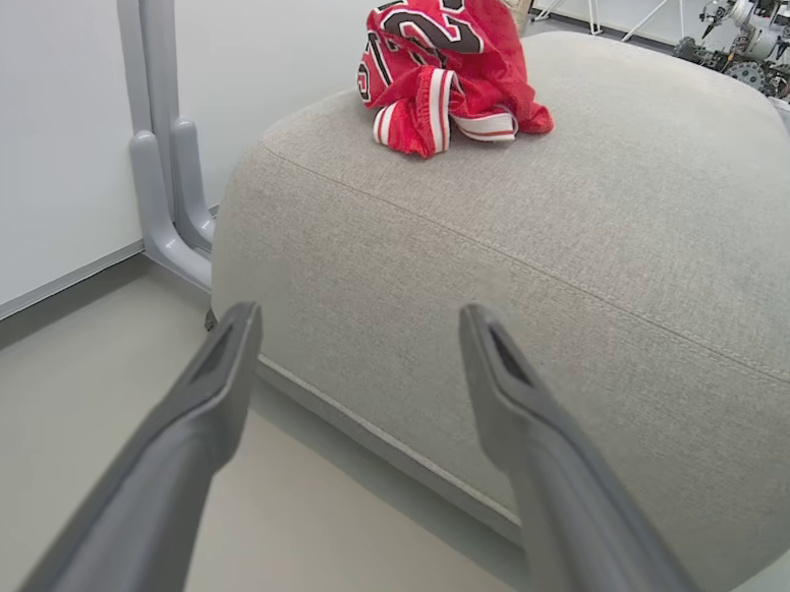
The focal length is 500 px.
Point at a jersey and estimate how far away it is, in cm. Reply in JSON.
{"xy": [446, 63], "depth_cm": 41.3}
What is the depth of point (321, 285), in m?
0.43
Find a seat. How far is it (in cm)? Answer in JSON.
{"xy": [559, 247], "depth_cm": 36.3}
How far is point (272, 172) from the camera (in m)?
0.45
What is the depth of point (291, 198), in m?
0.44
